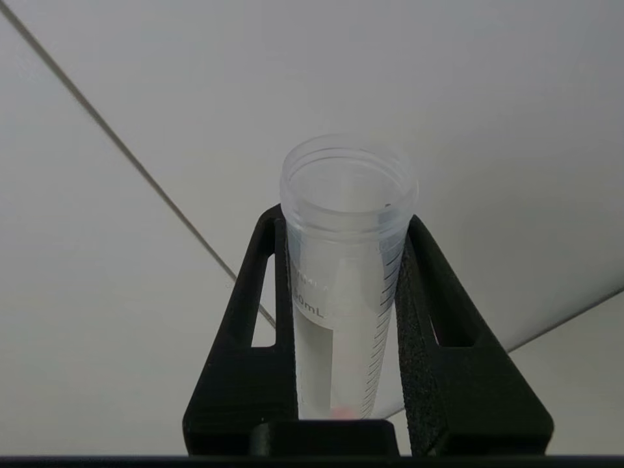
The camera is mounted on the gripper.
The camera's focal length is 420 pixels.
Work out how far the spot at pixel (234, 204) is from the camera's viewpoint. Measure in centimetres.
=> It's 30.3 centimetres away.
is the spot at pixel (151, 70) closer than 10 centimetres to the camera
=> no
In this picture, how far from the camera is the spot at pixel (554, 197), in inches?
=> That's 14.3 inches.
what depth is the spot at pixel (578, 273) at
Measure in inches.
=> That's 16.2 inches.
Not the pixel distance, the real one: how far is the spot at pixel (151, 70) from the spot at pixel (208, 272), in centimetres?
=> About 15.1 centimetres, straight-line.
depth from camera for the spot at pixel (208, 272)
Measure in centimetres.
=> The camera is 32.6 centimetres from the spot at pixel (208, 272).
